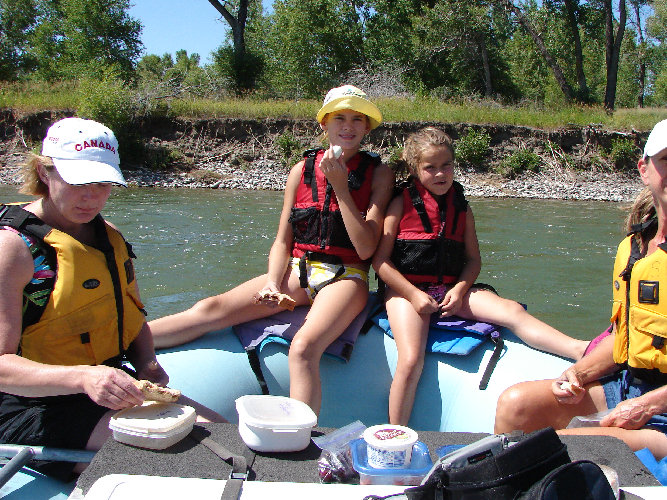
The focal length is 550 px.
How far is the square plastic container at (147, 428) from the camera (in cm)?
126.8
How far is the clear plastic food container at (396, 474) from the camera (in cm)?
118.3
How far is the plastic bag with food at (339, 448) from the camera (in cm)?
125.6
